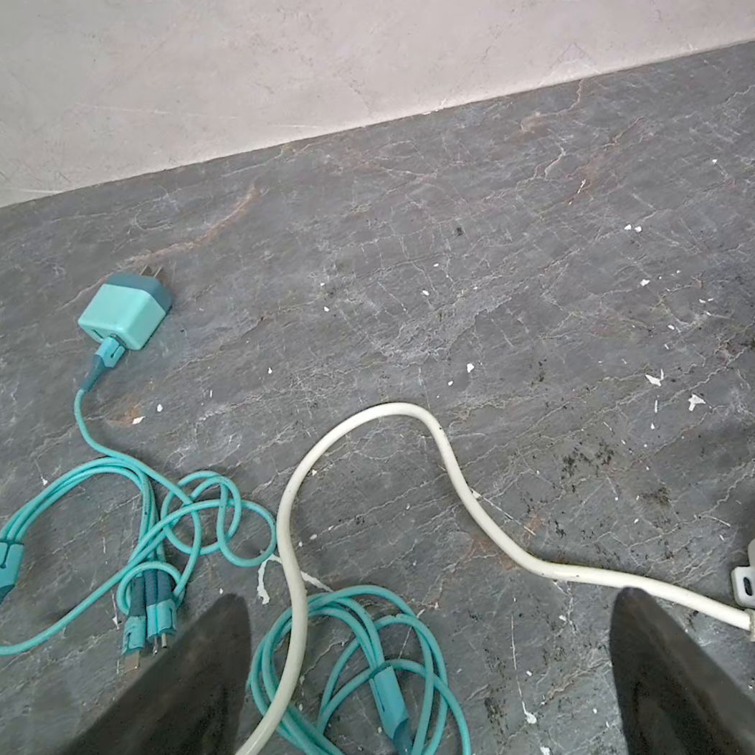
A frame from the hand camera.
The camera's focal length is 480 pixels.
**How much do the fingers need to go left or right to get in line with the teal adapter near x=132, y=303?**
Left 8.2 in.

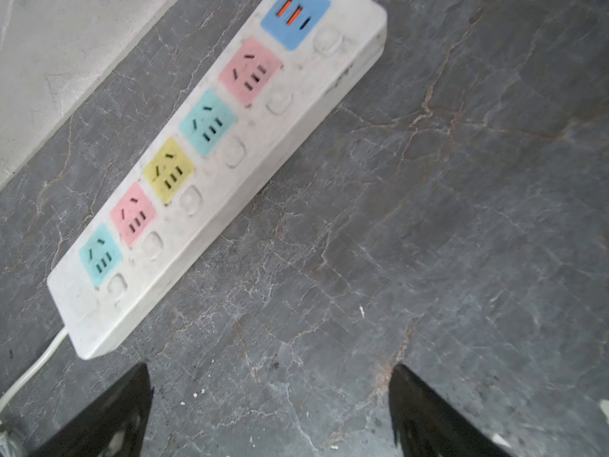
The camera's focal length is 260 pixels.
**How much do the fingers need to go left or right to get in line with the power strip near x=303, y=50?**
Right 0.6 in.

